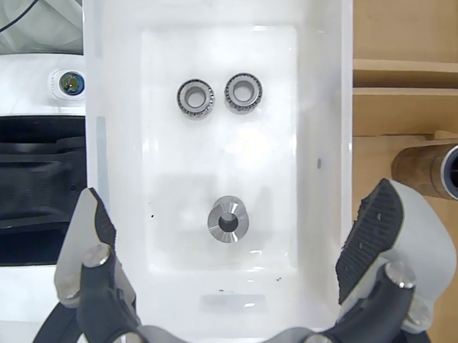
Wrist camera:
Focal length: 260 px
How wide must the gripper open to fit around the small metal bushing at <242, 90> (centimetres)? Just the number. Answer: 3.7
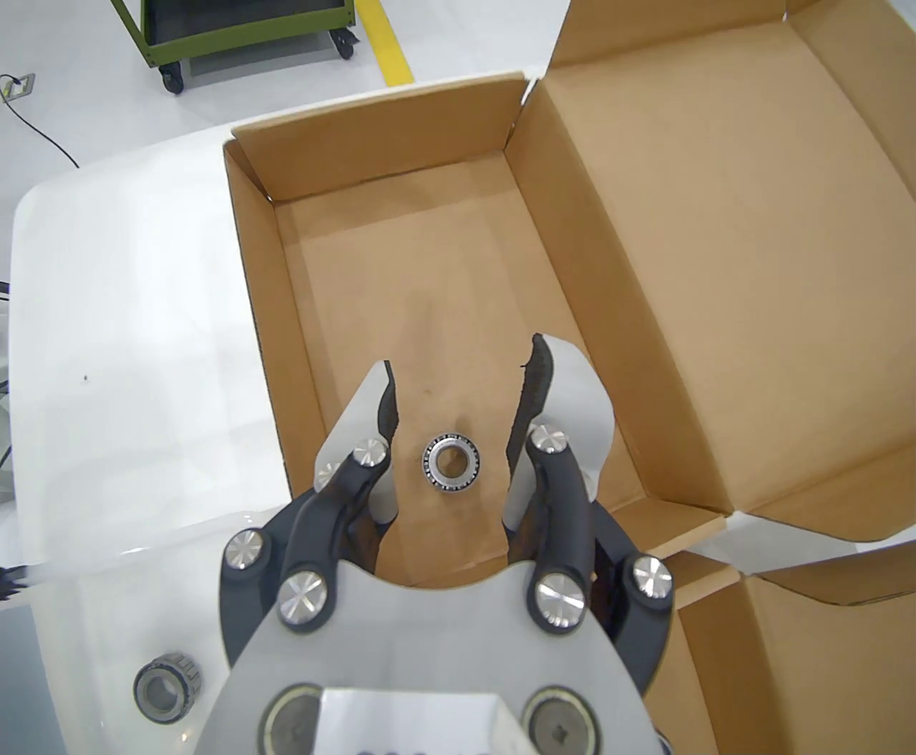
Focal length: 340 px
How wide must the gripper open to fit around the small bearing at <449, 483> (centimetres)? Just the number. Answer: 3.6
